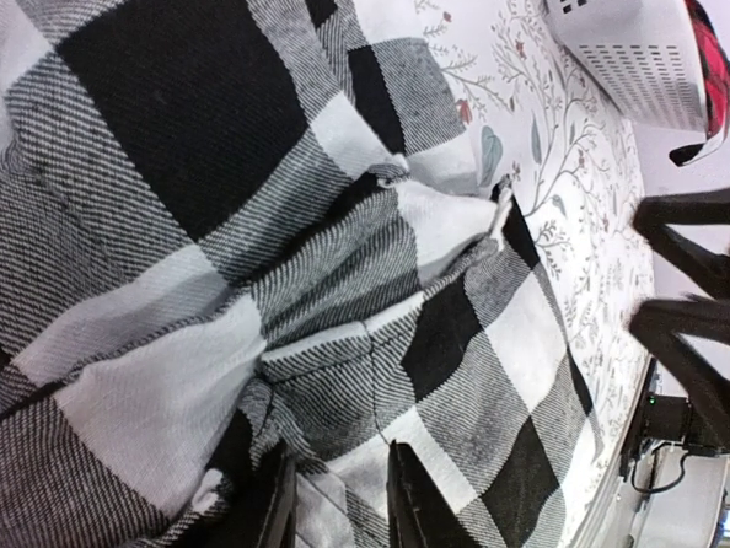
Is the white plastic basket seen at column 618, row 12 right or left of the gripper's fingertips from this viewpoint?
Right.
To head to the cloth seen at column 227, row 204, should the white plastic basket seen at column 618, row 12 move down or up in the image?
Down.
Consider the white plastic basket seen at column 618, row 12. Is the cloth seen at column 227, row 204 to its right or its left in the image?
Left.
Against the cloth seen at column 227, row 204, is the white plastic basket seen at column 618, row 12 farther from or nearer to the camera? Reply farther or closer.
Farther.
